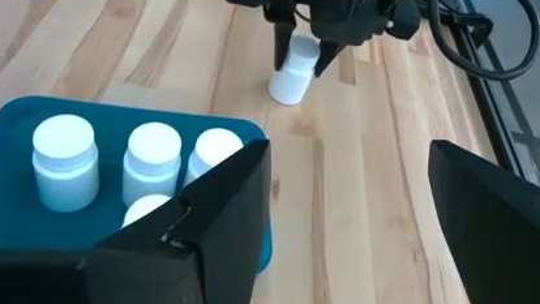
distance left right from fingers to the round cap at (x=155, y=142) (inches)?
left: 5.0in
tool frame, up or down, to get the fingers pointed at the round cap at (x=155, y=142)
down
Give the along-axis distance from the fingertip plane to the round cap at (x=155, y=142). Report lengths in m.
0.174m
